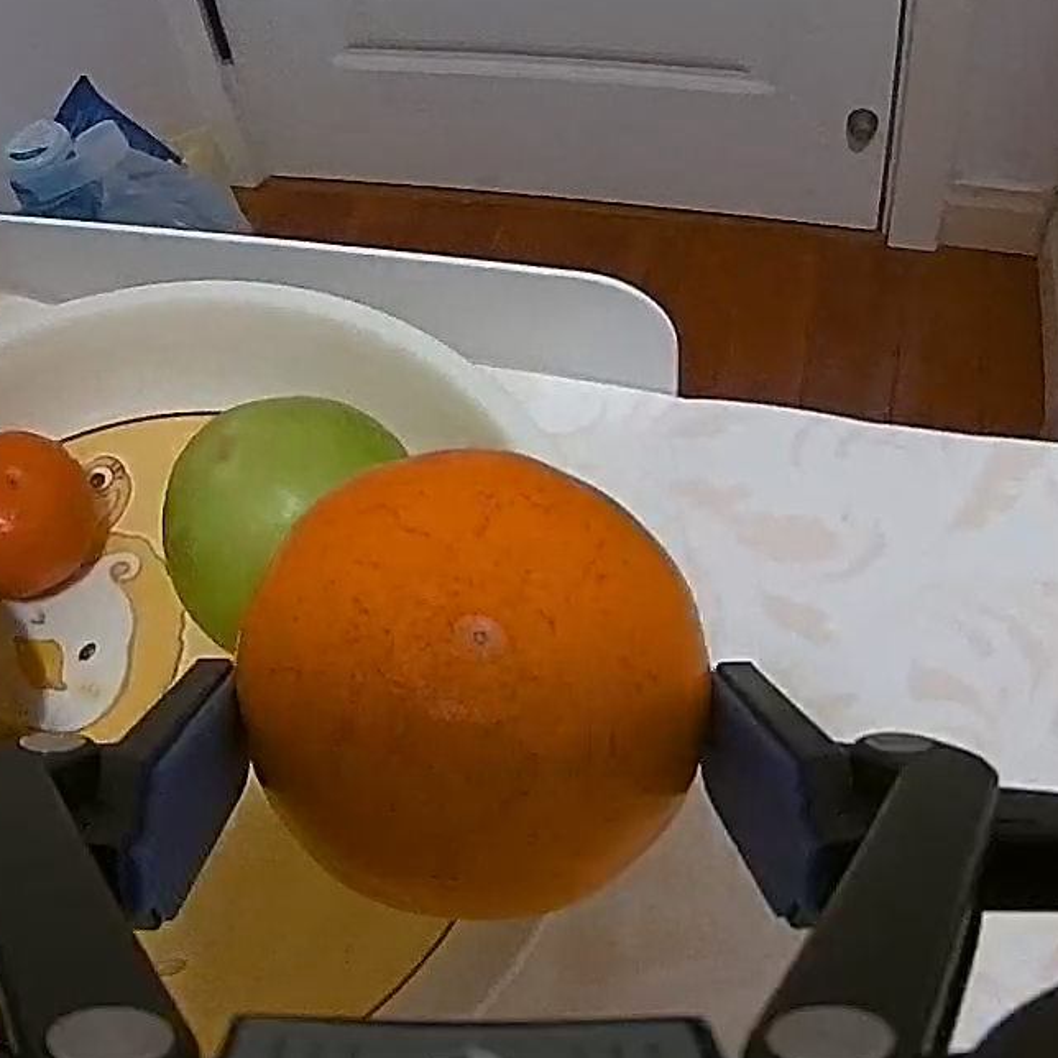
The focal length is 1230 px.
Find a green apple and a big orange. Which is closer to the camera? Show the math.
Green apple: at (262, 462), depth ≈ 22.0 cm
Big orange: at (470, 656), depth ≈ 11.8 cm
Comparison: 11.8 < 22.0
Closer to the camera: big orange
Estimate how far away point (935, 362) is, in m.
1.218
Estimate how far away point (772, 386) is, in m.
1.227
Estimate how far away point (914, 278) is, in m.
1.289
